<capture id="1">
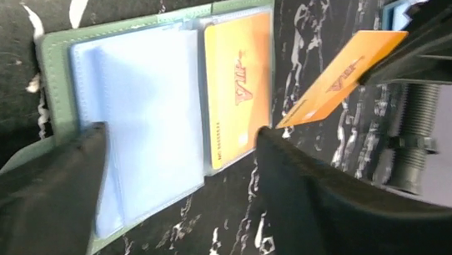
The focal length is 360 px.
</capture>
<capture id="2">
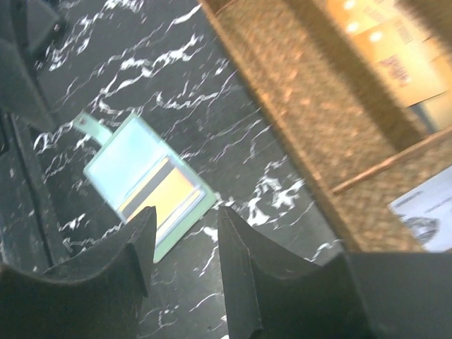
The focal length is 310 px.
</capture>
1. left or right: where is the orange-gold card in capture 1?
right
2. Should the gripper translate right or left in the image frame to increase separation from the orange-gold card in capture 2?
left
